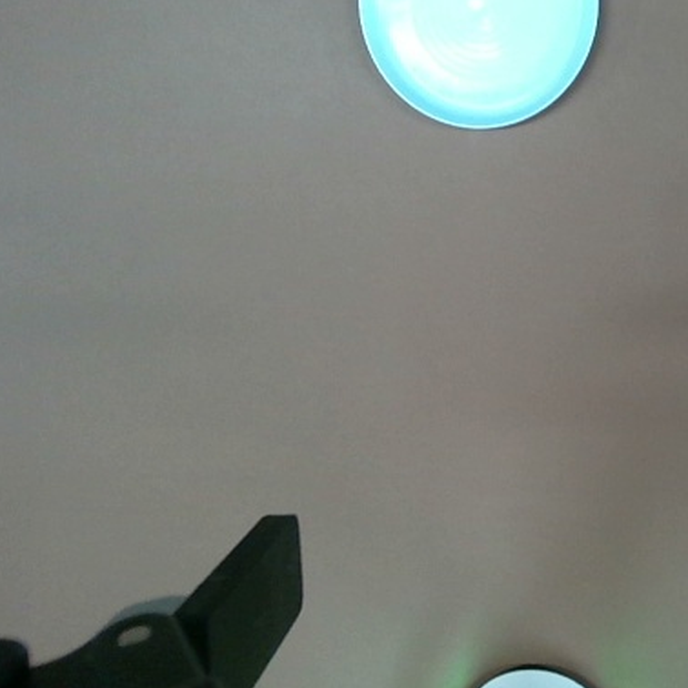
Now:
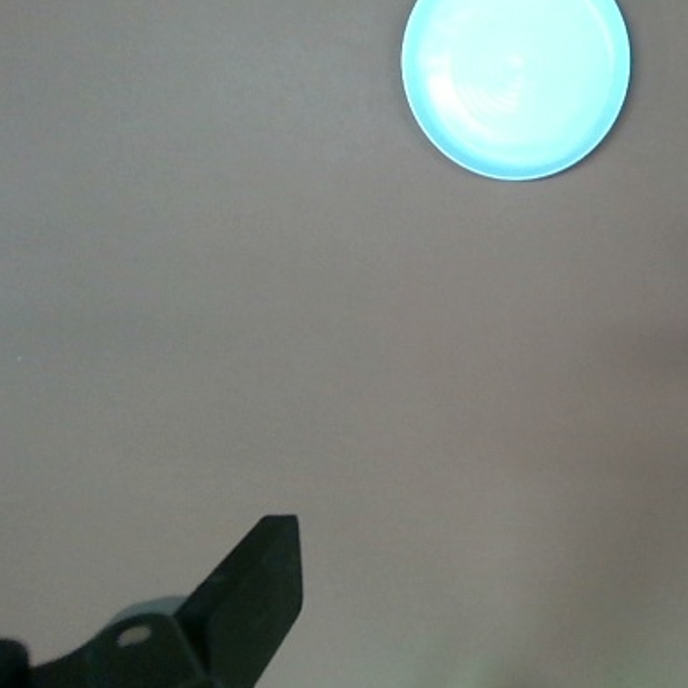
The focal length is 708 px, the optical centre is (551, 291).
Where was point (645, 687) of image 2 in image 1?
[643, 635]
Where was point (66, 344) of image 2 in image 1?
[38, 320]
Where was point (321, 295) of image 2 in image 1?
[293, 258]
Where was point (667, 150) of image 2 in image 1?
[642, 90]
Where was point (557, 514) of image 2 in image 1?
[547, 469]
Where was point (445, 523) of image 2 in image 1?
[434, 483]
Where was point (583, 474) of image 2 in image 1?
[571, 428]
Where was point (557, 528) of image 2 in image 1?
[548, 483]
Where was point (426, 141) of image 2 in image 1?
[391, 91]
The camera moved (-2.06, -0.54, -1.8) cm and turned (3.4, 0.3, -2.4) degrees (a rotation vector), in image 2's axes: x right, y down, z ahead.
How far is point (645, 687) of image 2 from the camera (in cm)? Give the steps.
Same point in image 1: (643, 635)
Lens distortion: small
Without the rotation = (643, 635) rotated by (-3.4, -0.3, 2.4) degrees = (626, 692)
Shift in x = 626 − 645 = -19 px
Pixels from centre = 626 − 551 = 75 px
Depth = (focal length × move right − pixels from centre × move ahead) / shift = (708 × (-2.06) − 75 × (-1.8)) / (-19) = (-1458.48 − (-135)) / (-19) = -1323.48 / (-19) = 69.7 cm
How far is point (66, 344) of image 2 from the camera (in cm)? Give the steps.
Same point in image 1: (38, 320)
Lens distortion: small
Without the rotation = (38, 320) rotated by (-3.4, -0.3, 2.4) degrees = (29, 341)
Shift in x = 29 − 66 = -37 px
Pixels from centre = 29 − 551 = -522 px
Depth = (focal length × move right − pixels from centre × move ahead) / shift = (708 × (-2.06) − (-522) × (-1.8)) / (-37) = (-1458.48 − 939.6) / (-37) = -2398.08 / (-37) = 64.8 cm
